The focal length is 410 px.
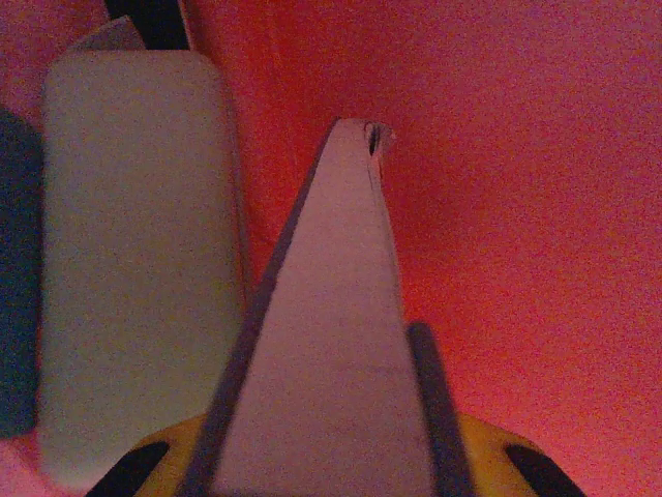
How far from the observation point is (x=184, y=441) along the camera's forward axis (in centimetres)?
6.5

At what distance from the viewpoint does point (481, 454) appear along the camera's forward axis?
6.1 centimetres

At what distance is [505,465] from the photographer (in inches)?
2.30

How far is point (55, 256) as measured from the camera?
0.134 m

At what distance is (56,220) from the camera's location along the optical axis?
13.6cm

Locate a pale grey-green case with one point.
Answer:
(136, 269)

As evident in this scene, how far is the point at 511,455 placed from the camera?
61mm

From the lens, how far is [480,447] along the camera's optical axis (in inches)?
2.47

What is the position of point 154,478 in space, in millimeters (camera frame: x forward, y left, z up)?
(55, 24, -31)

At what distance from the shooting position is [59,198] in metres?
0.137
